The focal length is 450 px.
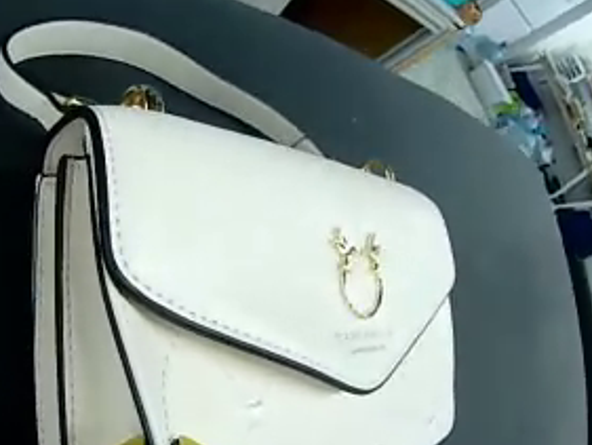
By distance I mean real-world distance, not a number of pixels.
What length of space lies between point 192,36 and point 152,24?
2.7 centimetres

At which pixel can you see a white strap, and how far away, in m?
(123, 57), 0.211 m

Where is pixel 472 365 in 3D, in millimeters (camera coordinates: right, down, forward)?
(167, 119, 369)

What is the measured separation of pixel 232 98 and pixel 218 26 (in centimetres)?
7.0

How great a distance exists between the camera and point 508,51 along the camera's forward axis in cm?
423.1

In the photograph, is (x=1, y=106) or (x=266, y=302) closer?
(x=266, y=302)

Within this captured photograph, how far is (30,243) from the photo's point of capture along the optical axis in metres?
0.15

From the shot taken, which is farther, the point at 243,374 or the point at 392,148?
the point at 392,148

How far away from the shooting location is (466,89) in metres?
3.82

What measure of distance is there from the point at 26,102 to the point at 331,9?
120.0 centimetres

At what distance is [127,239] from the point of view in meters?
0.10

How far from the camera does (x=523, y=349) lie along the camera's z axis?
0.49 meters

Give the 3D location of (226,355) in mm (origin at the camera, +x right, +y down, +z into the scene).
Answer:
(-20, 39, 127)

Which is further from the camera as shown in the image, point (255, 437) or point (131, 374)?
point (255, 437)

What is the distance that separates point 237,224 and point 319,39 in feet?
0.95

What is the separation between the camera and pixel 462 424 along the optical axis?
331 mm

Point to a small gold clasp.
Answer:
[357,273]

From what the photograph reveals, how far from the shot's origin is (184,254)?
0.372 feet

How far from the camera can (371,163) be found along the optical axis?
0.34 m
